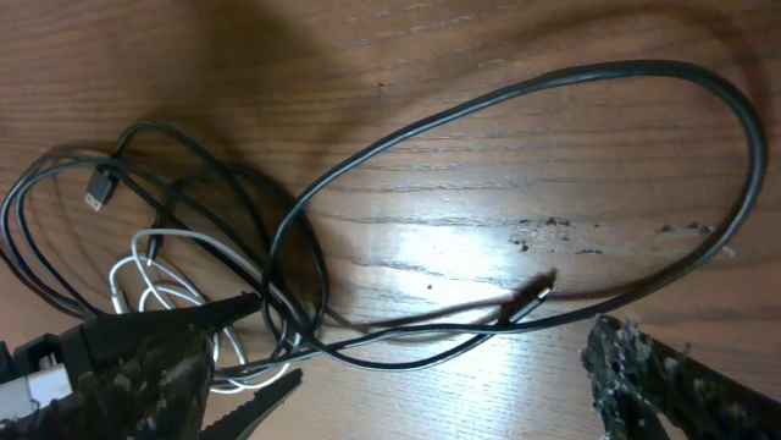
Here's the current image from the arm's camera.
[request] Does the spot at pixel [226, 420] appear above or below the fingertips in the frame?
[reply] Below
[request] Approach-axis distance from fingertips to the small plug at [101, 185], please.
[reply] 18.1 centimeters
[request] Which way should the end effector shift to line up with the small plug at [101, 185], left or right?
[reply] Left
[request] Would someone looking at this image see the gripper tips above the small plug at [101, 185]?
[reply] No
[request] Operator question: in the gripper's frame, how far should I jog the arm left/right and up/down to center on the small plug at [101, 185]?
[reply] Left: 19.6 centimeters, down: 2.0 centimeters
